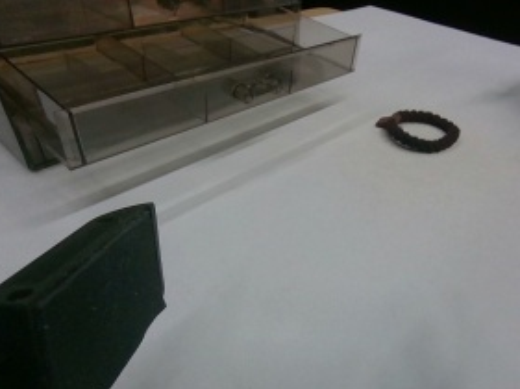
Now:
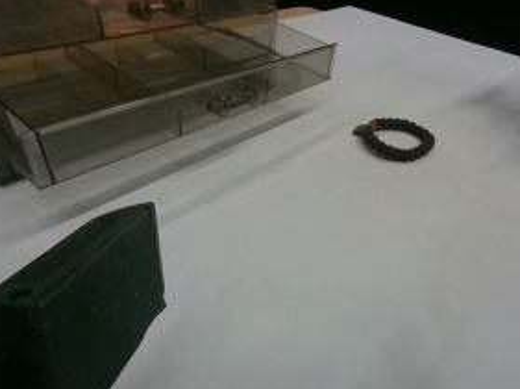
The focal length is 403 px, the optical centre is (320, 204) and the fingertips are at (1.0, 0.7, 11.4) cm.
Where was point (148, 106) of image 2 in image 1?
[176, 91]
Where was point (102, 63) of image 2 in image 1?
[132, 54]
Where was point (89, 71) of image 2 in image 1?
[119, 63]
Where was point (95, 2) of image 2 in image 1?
out of view
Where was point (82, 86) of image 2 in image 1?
[112, 76]
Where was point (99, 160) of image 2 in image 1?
[127, 144]
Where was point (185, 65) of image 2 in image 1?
[212, 58]
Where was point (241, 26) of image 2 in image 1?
[266, 24]
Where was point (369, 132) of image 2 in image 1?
[393, 124]
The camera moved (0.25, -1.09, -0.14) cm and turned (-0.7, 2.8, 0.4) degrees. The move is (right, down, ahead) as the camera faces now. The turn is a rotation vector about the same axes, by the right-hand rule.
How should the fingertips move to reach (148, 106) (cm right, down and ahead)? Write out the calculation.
Match in image 1: (176, 91)
Lens distortion: small
With the camera's turn undone = (176, 91) rotated by (0.7, -2.8, -0.4) degrees = (152, 85)
Shift in y = 85 - 106 = -21 px
Pixels from centre = 85 - 204 = -119 px
Depth = (focal length × move down - pixels from centre × move ahead) / shift = (403 × (-1.09) - (-119) × (-0.14)) / (-21) = (-439.27 - 16.66) / (-21) = -455.93 / (-21) = 21.7 cm
Right of the camera = (x - centre x) × depth / focal length = (148 - 320) × 21.7 / 403 = -9.3 cm
Down from the camera = (y - centre y) × depth / focal length = (106 - 204) × 21.7 / 403 = -5.3 cm
From the fingertips = (right, down, depth) - fingertips = (-9.3, -5.3, 21.7) - (1.0, 0.7, 11.4) = (-10.3, -6.0, 10.3) cm
If I closed now, would that point be between the fingertips? no
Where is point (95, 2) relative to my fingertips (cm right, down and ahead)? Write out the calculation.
Match in image 1: out of view, so can't triangulate
Depth by eye ≈ 22.9 cm
Right of the camera ≈ -12.9 cm
Down from the camera ≈ -11.6 cm
From the fingertips = (right, down, depth) - fingertips = (-12.9, -11.6, 22.9) - (1.0, 0.7, 11.4) = (-13.9, -12.3, 11.5) cm
If I closed now, would that point be between the fingertips? no
